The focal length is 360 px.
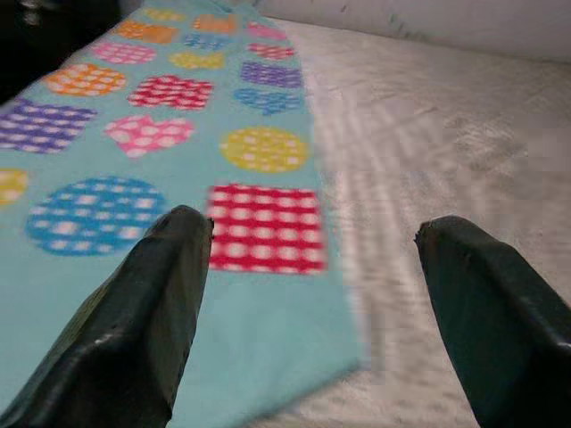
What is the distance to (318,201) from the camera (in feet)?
1.541

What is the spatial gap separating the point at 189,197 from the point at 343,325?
0.773ft

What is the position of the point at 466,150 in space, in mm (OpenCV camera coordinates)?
(324, -109, 657)

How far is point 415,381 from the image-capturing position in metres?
0.300

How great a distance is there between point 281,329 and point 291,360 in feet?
0.098

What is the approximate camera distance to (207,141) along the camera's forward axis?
1.807 ft

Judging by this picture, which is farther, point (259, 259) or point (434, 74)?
point (434, 74)

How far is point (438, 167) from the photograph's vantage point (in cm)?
59.4

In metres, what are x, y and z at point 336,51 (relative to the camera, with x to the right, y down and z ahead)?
(0.143, -0.459, 1.047)

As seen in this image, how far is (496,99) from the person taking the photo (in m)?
0.904

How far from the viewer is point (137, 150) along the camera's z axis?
0.506m

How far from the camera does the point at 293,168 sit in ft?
1.717

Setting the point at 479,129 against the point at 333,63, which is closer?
the point at 479,129

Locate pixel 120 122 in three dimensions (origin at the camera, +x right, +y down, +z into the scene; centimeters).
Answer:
(-25.7, -13.5, 55.7)

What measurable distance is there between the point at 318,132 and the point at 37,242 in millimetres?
439

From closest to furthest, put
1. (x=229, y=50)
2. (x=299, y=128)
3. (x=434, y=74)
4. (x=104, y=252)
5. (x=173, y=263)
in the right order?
1. (x=173, y=263)
2. (x=104, y=252)
3. (x=299, y=128)
4. (x=229, y=50)
5. (x=434, y=74)

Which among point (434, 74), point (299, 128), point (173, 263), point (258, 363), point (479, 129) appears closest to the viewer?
point (173, 263)

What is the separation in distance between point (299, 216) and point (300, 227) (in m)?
0.021

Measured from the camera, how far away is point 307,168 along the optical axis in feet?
1.734

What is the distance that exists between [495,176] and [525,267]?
0.605 meters

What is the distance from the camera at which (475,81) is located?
0.999 m

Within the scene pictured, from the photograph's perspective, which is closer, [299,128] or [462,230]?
[462,230]

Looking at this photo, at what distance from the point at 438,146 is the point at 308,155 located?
0.851ft
